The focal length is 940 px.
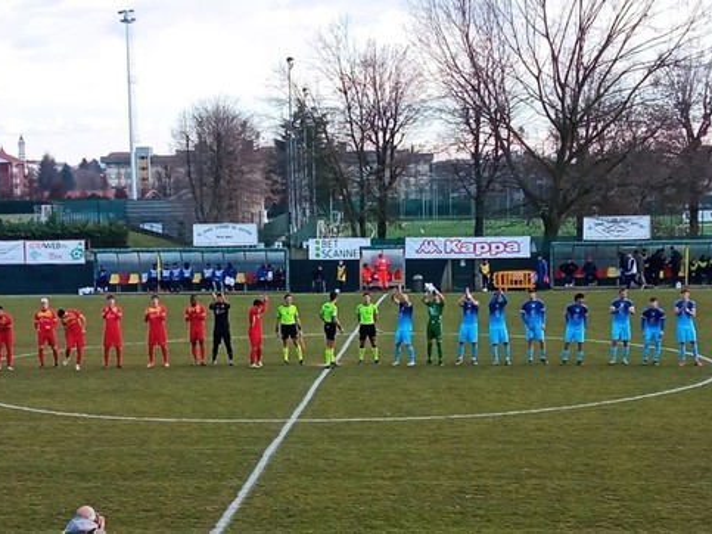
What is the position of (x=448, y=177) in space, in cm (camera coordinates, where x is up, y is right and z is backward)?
(609, 633, -6417)

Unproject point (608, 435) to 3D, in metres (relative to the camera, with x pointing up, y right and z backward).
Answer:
(-2.53, 3.78, -14.11)

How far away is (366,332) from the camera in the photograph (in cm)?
2233

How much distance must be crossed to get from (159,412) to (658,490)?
348 inches

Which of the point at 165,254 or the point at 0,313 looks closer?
the point at 0,313

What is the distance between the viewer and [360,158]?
5950cm

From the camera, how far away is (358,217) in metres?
60.3

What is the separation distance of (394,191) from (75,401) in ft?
145

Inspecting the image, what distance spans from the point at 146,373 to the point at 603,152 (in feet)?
121

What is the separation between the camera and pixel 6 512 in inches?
419

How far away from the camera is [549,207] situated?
50632mm

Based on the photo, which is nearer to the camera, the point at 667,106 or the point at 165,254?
the point at 165,254

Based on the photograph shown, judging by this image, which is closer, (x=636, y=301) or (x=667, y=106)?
(x=636, y=301)

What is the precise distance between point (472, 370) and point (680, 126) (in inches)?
1712

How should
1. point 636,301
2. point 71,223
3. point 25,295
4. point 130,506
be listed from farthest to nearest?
point 71,223 > point 25,295 > point 636,301 > point 130,506

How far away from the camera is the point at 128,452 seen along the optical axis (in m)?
13.5

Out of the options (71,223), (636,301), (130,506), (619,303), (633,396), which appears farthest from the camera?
(71,223)

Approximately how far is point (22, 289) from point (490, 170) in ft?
94.5

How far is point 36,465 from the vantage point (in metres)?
12.7

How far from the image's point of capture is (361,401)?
56.2 feet

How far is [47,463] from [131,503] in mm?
2469

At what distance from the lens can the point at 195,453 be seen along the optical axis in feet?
43.6

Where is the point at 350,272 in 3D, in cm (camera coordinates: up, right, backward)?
(-24, -28, -4428)
